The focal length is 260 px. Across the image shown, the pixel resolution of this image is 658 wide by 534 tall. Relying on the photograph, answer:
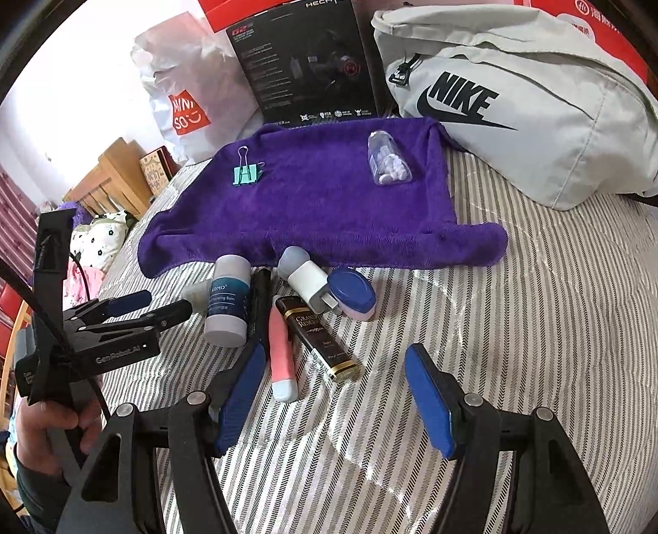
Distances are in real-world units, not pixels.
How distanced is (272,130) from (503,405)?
0.432m

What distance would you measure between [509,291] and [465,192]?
12.0 cm

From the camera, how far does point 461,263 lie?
17.5cm

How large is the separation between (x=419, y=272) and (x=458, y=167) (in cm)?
15.6

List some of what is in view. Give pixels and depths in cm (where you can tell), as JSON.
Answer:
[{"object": "blue-labelled tube", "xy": [228, 301], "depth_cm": 19.4}, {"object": "black pen", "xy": [259, 301], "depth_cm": 20.5}, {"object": "striped bed", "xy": [542, 331], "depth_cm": 14.0}, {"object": "clear bottle", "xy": [387, 161]}, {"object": "purple towel", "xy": [321, 203], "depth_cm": 26.9}]

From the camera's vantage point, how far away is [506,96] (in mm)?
163

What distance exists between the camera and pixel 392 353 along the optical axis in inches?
6.60

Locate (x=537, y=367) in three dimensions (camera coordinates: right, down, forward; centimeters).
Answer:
(14.4, 6.8, 12.7)

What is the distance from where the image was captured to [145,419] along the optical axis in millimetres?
60

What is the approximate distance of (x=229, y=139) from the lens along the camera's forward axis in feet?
1.388

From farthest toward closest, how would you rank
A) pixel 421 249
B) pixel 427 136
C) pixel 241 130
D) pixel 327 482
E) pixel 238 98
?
pixel 241 130 > pixel 238 98 > pixel 427 136 > pixel 421 249 > pixel 327 482

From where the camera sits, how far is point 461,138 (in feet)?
0.808

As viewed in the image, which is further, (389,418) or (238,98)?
(238,98)

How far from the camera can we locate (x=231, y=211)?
12.26 inches

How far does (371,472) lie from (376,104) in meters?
0.449

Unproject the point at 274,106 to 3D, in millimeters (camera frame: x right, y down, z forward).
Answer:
(-97, -287, 395)

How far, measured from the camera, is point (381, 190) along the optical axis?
0.257 metres

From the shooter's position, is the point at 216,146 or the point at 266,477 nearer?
the point at 266,477
